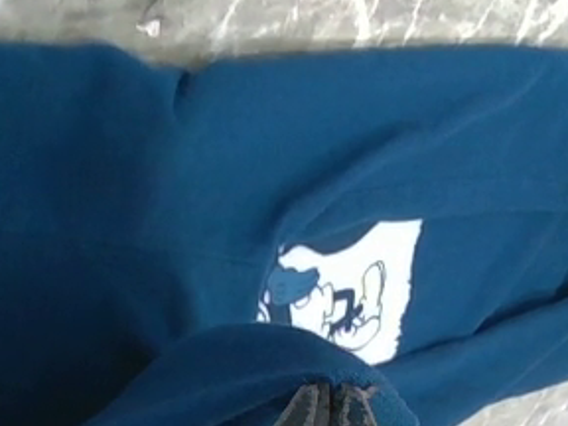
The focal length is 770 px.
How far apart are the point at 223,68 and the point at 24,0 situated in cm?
6.3

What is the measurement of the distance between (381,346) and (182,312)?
0.485 feet

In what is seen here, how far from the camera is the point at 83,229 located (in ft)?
0.83

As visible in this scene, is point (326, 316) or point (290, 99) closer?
point (290, 99)

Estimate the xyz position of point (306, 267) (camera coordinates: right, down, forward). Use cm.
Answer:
(1.0, 2.4, 33.9)

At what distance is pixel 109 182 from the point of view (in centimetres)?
25.2

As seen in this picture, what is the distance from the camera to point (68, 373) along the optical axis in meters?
0.27

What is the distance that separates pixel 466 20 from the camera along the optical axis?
1.138 ft

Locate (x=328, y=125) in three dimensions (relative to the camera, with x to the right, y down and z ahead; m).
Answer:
(0.018, -0.033, 0.301)

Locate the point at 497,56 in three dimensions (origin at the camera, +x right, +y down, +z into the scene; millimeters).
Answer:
(98, -71, 354)

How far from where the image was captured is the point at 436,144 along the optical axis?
346 millimetres

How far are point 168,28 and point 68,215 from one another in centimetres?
6.7

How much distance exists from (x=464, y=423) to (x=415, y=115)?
0.26m

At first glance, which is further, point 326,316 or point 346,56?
point 326,316

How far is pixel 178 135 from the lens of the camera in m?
0.26

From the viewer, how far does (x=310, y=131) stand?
0.972ft

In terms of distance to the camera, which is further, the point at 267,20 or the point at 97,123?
the point at 267,20

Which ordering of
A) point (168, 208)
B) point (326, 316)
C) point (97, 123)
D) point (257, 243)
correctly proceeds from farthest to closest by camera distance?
point (326, 316) > point (257, 243) > point (168, 208) > point (97, 123)

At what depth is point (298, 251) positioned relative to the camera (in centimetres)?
33.1

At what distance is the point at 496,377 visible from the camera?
18.97 inches

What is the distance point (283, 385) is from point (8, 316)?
4.57 inches

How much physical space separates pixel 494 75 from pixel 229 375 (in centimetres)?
22.2

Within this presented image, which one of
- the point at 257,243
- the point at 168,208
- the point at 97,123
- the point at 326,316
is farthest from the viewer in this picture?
the point at 326,316
